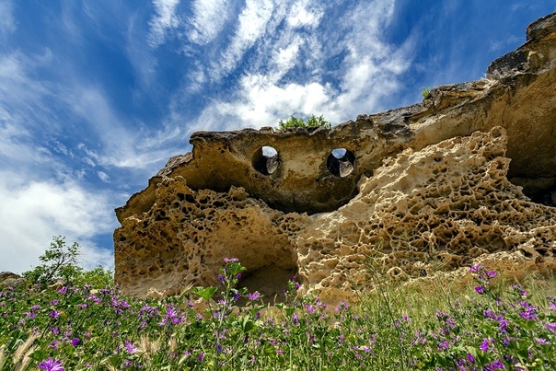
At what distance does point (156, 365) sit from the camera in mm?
1404

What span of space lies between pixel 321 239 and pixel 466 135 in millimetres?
5741

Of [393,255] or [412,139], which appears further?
[412,139]

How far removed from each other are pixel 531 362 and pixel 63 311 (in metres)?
2.98

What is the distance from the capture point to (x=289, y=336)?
2.45m

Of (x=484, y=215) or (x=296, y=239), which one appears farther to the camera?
(x=296, y=239)

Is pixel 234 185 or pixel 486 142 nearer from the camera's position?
pixel 486 142

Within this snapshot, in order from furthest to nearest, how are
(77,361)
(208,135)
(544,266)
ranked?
1. (208,135)
2. (544,266)
3. (77,361)

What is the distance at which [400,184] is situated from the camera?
10.2 meters

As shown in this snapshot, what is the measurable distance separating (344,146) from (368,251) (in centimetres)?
407

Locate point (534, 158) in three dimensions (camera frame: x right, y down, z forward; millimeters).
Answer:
(9244, -963, 12031)

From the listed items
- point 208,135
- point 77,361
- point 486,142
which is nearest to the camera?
point 77,361

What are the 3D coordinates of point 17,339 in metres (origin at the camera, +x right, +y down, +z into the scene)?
(-1.59, 0.94, 2.04)

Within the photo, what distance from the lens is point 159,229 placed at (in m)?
12.1

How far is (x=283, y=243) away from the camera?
11422 mm

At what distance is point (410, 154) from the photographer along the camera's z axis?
35.0 feet

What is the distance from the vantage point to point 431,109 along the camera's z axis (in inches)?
436

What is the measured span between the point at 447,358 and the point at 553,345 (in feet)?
1.53

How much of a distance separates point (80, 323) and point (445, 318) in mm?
2885

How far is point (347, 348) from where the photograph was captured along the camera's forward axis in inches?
113

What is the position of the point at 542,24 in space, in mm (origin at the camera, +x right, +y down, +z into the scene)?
(7913, -4817, 9977)

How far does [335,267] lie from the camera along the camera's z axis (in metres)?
9.46

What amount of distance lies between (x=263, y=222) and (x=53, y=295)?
7.10 m
